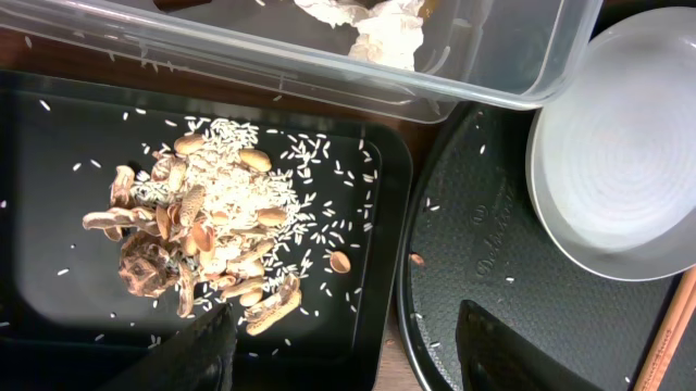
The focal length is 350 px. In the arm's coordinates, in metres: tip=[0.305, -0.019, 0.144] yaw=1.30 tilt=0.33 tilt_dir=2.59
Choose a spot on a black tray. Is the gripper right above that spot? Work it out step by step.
Black tray: at (57, 307)
Spot straight below the gripper: (326, 215)
Offset right in the image ≈ -0.180 m
Offset up in the image ≈ -0.061 m
Image right, in the arm's axes = (cos(yaw), sin(yaw)) = (cos(1.30), sin(1.30)) = (0.267, 0.964)
Image up, in the arm's axes = (-sin(yaw), cos(yaw)) = (-0.964, 0.267)
Move = offset right × image right + offset up × image up = -0.180 × (0.267, 0.964) + (-0.061) × (-0.964, 0.267) = (0.011, -0.190) m
Target = tip + move = (0.305, -0.019) + (0.011, -0.190) = (0.316, -0.209) m
Length of the move = √(0.011² + (-0.190)²) = 0.190 m
Lined up (within 0.02 m)? 0.190 ≥ 0.02, so no
